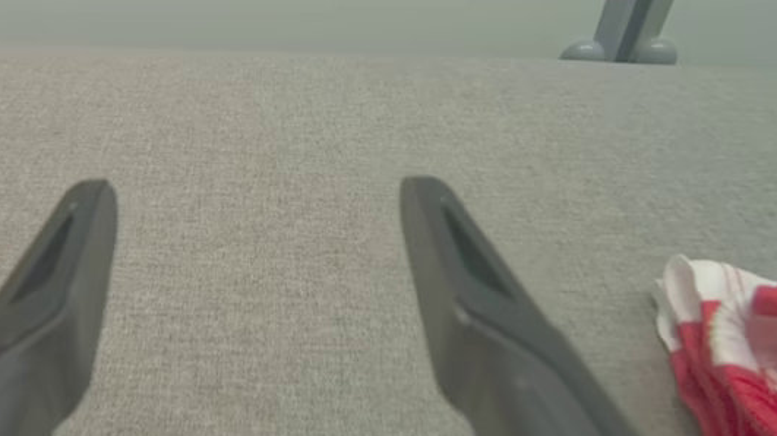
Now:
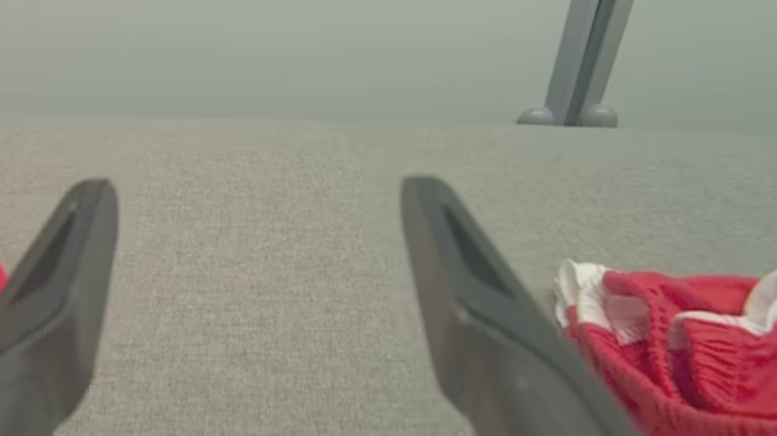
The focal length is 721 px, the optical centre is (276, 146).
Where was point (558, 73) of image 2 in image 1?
[612, 0]
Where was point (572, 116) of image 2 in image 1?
[625, 51]
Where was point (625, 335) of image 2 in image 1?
out of view
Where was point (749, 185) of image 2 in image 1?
out of view
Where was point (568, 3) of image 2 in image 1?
out of view
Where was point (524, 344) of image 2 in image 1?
on the gripper
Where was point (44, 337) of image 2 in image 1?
on the gripper
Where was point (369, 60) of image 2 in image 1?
out of view
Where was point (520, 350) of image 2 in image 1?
on the gripper
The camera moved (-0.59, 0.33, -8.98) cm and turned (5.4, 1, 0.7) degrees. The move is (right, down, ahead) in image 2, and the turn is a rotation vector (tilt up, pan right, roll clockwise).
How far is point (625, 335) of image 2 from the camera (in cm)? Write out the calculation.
Match in image 1: out of view, so can't triangulate
Depth: about 25.5 cm
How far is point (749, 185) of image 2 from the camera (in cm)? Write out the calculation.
Match in image 1: out of view, so can't triangulate
Depth: about 40.8 cm
